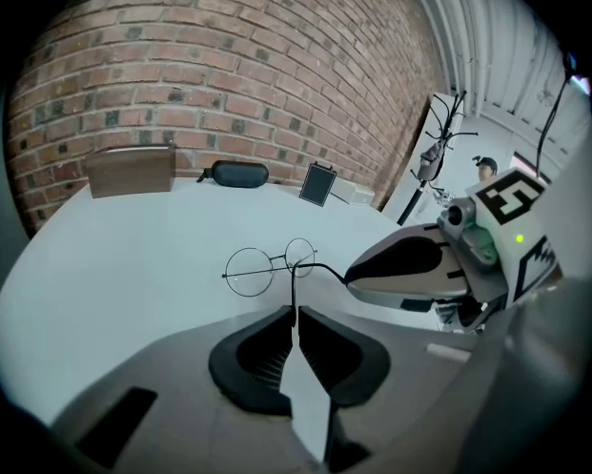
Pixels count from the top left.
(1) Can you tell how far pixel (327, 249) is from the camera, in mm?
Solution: approximately 276 mm
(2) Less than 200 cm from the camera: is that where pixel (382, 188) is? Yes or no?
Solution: yes
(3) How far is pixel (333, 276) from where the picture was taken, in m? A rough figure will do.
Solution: approximately 0.22 m
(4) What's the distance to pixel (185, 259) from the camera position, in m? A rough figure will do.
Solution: approximately 0.15 m
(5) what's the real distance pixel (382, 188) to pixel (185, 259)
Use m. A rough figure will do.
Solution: approximately 1.41 m
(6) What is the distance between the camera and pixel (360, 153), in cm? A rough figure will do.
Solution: approximately 71 cm
